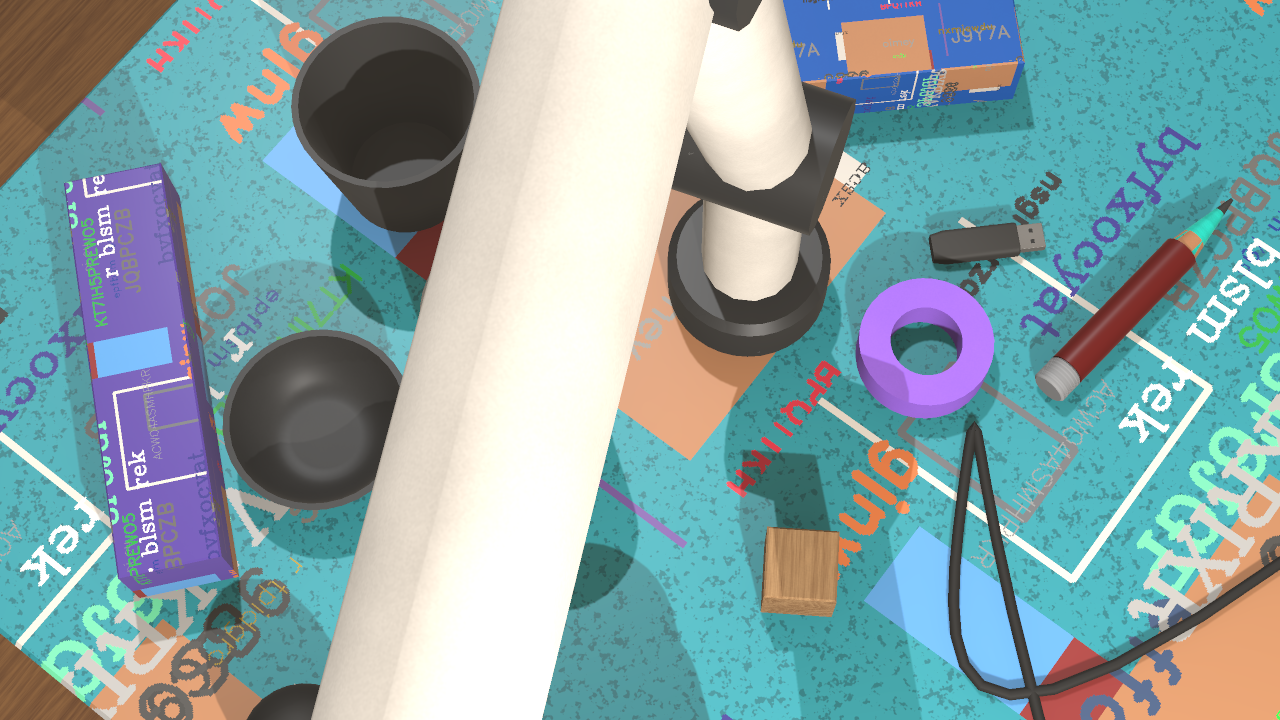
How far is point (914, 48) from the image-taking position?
94.4 cm

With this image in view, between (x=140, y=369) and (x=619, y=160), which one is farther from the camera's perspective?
(x=140, y=369)

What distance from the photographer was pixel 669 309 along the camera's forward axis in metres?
0.945

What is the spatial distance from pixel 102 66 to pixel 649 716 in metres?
1.075

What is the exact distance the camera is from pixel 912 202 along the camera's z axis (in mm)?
961

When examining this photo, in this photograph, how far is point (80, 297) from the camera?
2.986 ft

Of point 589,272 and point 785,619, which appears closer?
point 589,272

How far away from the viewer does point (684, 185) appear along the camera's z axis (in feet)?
2.619

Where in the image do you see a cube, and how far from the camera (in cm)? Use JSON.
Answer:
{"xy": [800, 571], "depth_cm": 87.3}

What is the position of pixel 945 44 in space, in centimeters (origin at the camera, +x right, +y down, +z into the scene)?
(13.9, -14.4, 94.5)

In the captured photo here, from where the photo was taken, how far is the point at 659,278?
37.41 inches

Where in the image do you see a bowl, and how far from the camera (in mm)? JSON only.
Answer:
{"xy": [311, 418], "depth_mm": 927}

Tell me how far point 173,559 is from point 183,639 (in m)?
0.047

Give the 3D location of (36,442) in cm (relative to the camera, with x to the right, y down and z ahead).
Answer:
(-27.1, 3.7, 92.9)

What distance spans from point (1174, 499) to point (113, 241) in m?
0.483

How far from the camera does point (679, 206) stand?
962 mm

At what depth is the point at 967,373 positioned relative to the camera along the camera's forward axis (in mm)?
913

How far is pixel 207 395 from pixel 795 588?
27.6 cm
